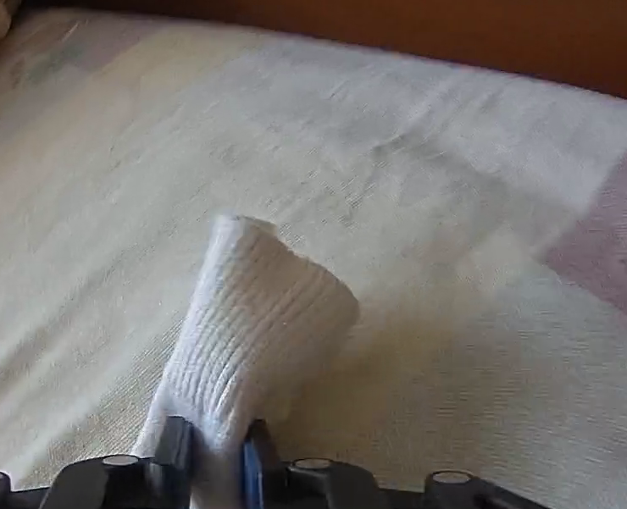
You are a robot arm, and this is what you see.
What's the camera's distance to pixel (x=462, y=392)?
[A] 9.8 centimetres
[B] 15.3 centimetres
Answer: [B] 15.3 centimetres
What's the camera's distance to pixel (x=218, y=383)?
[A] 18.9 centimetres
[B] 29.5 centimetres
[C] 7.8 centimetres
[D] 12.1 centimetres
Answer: [D] 12.1 centimetres
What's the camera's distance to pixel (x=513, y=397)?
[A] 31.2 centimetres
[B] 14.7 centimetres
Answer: [B] 14.7 centimetres
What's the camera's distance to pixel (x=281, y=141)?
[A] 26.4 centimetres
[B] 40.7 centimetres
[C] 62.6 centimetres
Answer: [A] 26.4 centimetres
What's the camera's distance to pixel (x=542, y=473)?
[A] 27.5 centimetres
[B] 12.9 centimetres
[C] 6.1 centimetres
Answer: [B] 12.9 centimetres
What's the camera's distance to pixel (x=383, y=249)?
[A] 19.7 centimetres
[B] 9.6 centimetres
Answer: [A] 19.7 centimetres
